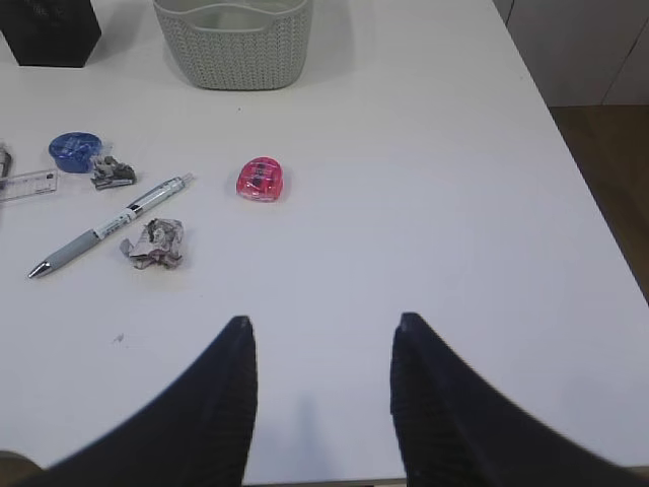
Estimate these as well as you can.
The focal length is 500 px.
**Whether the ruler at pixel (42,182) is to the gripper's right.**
No.

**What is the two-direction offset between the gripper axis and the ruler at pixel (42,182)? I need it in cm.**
23.4 cm left, 7.2 cm down.

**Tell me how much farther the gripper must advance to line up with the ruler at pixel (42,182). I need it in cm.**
31.4 cm.

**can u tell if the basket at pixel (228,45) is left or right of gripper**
Left.

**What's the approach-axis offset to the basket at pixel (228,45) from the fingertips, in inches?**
15.9 in.

